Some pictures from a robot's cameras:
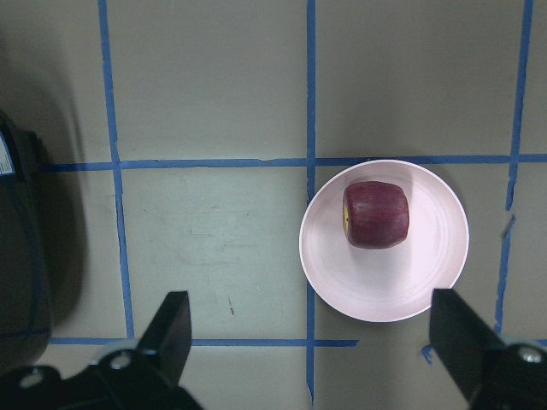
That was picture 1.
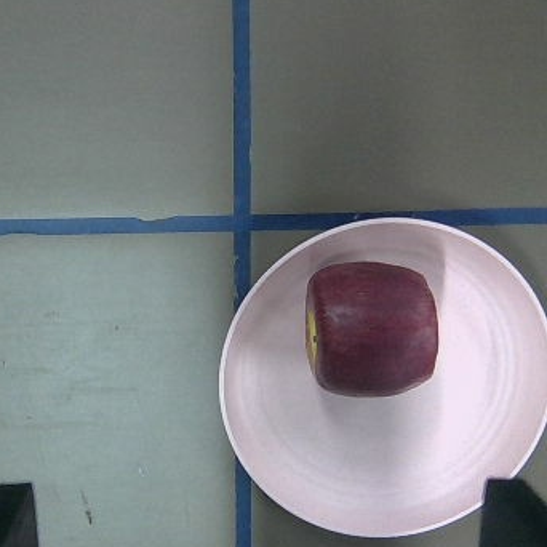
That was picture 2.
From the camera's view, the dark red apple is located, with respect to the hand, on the right.
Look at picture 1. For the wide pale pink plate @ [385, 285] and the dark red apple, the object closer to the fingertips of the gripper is the dark red apple.
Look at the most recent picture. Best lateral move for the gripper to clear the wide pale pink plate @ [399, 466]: left.
